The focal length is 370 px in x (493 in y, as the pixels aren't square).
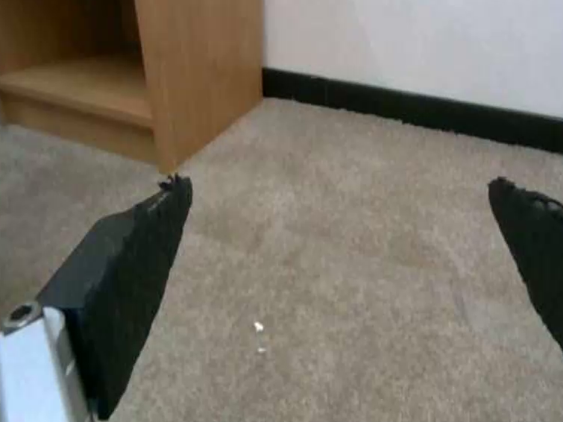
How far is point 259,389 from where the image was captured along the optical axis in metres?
0.306

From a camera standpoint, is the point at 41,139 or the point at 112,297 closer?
the point at 112,297

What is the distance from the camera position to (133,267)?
0.091m

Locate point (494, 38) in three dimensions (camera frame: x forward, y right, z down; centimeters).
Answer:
(57.7, 36.1, -21.9)

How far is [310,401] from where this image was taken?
29.6 cm

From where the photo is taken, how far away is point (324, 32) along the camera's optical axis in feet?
2.329

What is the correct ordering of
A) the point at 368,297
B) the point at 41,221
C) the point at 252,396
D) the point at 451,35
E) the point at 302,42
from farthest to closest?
1. the point at 302,42
2. the point at 451,35
3. the point at 41,221
4. the point at 368,297
5. the point at 252,396

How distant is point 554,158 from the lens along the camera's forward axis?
57.7 centimetres

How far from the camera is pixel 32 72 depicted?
0.713m

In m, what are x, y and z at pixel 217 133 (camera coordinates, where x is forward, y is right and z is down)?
(0.663, -0.115, -0.105)

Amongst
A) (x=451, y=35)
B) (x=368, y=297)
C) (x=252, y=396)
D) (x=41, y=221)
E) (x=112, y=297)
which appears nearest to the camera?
(x=112, y=297)

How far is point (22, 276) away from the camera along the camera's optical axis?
0.415 m

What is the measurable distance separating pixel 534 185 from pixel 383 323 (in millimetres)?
361

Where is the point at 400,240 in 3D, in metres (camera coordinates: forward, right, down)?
(0.435, 0.146, 0.027)

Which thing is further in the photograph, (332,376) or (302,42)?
(302,42)

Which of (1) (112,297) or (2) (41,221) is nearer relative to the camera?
(1) (112,297)

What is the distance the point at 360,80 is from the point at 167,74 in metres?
0.371

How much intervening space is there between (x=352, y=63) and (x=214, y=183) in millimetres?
346

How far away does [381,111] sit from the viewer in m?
0.703

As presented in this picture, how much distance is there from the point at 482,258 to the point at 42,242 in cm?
52.1

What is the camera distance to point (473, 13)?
578 mm

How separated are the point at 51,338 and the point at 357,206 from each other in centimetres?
44.6

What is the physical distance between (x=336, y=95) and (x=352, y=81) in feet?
0.125
